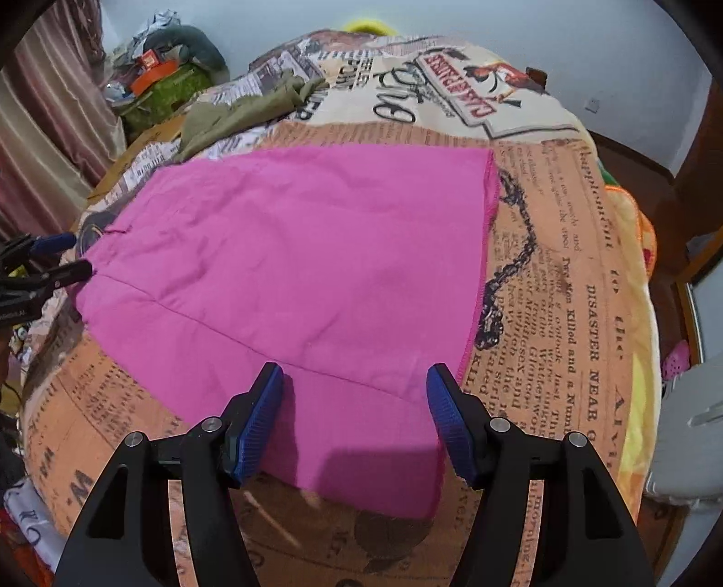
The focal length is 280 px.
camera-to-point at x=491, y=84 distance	32.0 cm.
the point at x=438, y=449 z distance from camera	10.2 cm.
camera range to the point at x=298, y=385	12.0 cm.
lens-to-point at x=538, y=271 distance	18.6 cm.
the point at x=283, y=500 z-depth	9.2 cm.
